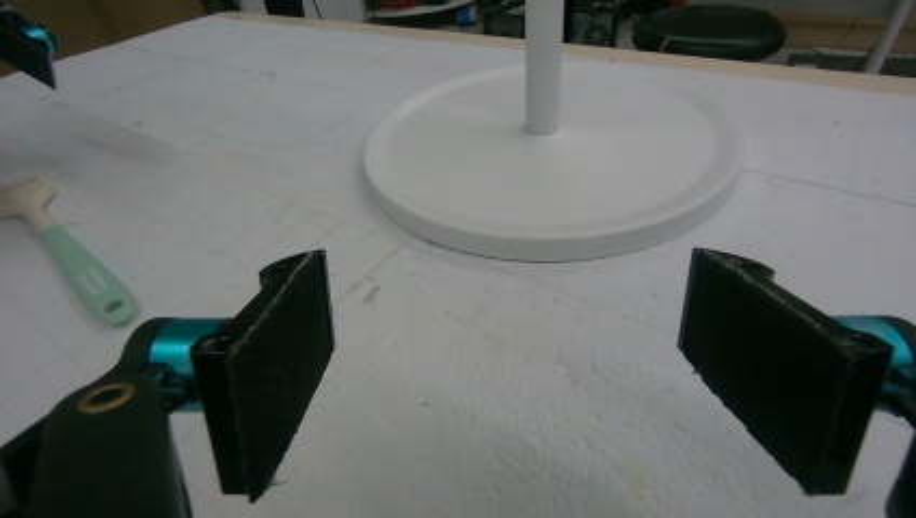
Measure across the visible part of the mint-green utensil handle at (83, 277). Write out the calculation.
Real span ≈ 1.6 cm
Endpoints: (74, 287), (100, 261)
Span in pixels = √((100 - 74)² + (287 - 261)²) = 37 px
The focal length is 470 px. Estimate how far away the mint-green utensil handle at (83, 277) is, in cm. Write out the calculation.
Depth = focal length · real span / span in pixels = 470 · 1.6 / 37 = 20.3 cm
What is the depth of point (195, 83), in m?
0.436
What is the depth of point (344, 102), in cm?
36.0
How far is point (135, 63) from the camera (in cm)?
51.1
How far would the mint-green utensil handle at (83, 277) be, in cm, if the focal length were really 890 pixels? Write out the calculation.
Depth = focal length · real span / span in pixels = 890 · 1.6 / 37 = 38.5 cm
